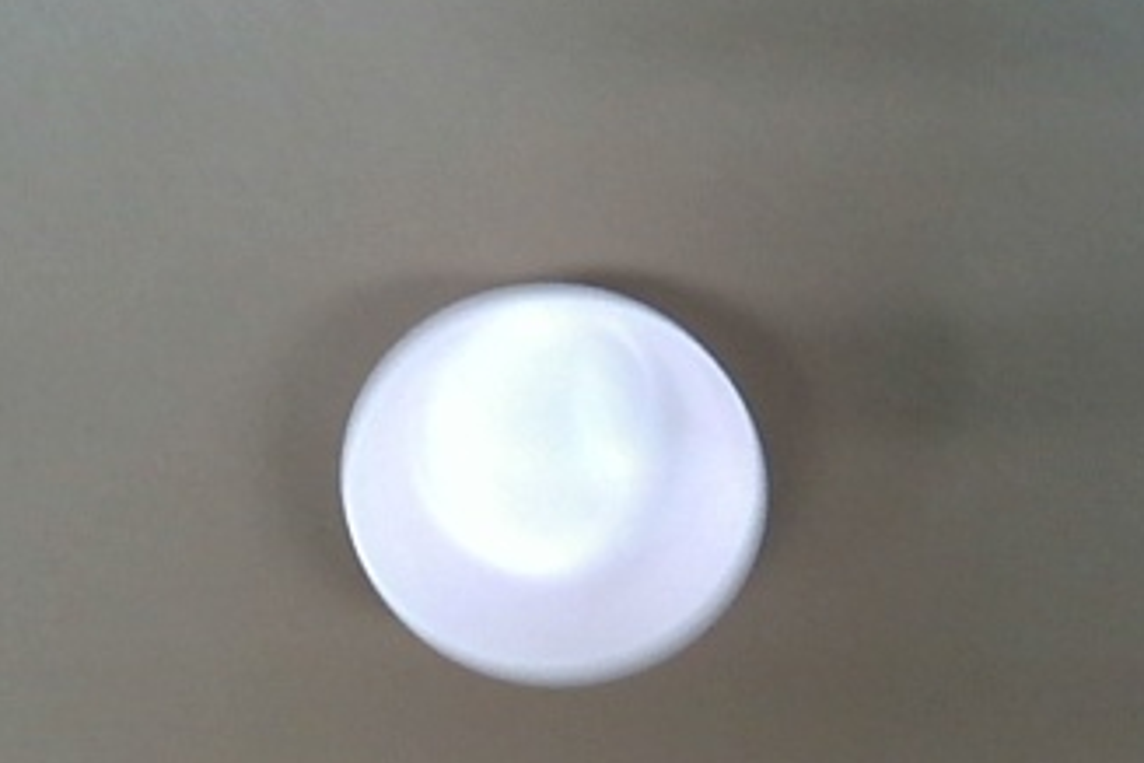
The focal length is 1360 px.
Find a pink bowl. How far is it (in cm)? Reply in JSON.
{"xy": [554, 484], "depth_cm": 42.7}
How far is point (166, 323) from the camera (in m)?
0.413
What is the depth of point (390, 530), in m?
0.412
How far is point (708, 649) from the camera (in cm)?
45.3
